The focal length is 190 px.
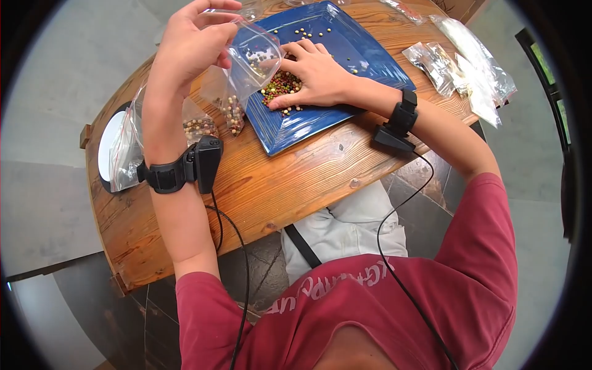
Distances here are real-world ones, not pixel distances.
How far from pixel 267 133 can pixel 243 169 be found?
0.07m

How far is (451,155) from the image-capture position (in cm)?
19.0

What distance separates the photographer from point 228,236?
322 mm

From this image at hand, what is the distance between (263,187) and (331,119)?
159 mm

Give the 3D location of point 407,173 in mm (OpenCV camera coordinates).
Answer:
(742, -131, 988)

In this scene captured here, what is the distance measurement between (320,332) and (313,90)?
0.33 metres

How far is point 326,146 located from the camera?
0.991ft

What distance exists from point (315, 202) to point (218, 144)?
0.596 feet

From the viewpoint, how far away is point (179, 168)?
18.0 centimetres

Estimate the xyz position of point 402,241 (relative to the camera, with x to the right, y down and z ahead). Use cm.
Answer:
(29.0, 11.5, 39.8)

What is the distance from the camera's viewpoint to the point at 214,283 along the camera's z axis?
226mm

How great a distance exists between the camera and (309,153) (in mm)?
306

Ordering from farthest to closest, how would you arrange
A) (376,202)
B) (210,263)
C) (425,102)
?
(376,202), (210,263), (425,102)

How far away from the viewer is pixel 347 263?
32.8 cm

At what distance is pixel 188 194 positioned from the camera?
0.693 feet

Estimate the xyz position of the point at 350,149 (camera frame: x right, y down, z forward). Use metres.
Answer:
(0.108, -0.076, 0.298)

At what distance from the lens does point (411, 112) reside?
200 mm

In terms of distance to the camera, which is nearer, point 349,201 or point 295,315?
point 295,315

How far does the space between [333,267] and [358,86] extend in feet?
1.02

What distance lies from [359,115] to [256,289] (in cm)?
114.3

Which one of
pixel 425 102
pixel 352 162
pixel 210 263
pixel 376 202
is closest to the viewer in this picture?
pixel 425 102

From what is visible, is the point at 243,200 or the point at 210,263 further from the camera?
the point at 243,200
